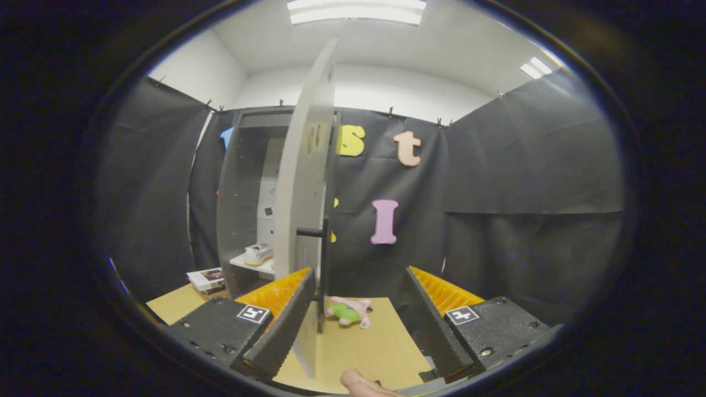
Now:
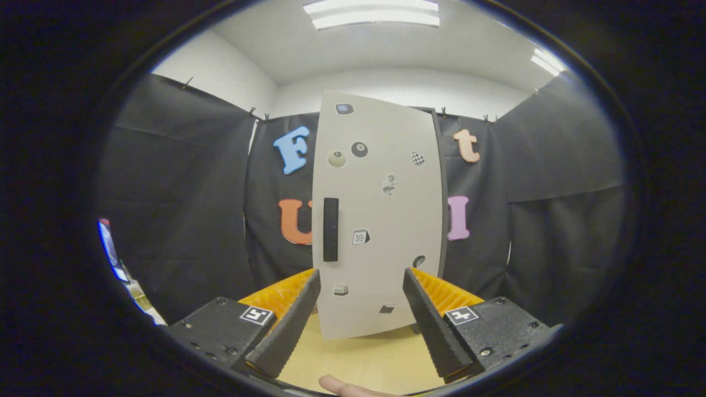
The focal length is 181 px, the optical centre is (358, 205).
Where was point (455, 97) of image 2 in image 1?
[410, 97]
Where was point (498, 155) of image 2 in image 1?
[444, 161]
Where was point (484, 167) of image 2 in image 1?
[424, 173]
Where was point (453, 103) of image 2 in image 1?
[405, 104]
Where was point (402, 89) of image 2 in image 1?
[361, 87]
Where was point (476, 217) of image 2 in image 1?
[409, 223]
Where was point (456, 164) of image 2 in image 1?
[391, 166]
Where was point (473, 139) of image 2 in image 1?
[416, 142]
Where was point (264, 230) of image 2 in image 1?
[202, 217]
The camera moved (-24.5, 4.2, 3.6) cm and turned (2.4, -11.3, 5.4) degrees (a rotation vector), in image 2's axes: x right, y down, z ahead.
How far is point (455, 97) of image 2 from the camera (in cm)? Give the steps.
In image 1: (410, 97)
Lens distortion: too large to triangulate
Depth by eye ≈ 123.4 cm
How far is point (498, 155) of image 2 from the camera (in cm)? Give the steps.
In image 1: (444, 161)
Lens distortion: too large to triangulate
Depth by eye ≈ 96.9 cm
